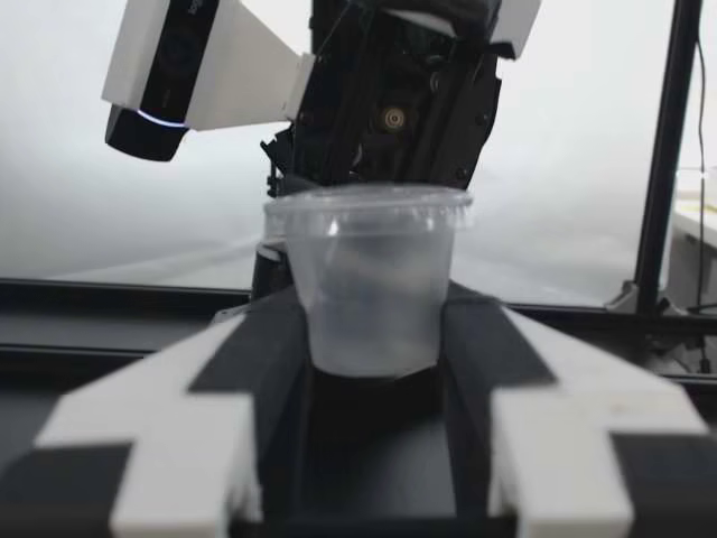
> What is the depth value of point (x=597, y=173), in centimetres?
78.1cm
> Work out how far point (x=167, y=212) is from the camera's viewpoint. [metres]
0.841m
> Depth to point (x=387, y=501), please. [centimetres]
39.7cm
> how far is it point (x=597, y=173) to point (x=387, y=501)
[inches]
19.9in
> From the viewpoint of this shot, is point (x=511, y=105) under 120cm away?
yep
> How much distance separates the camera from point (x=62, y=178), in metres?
0.816m
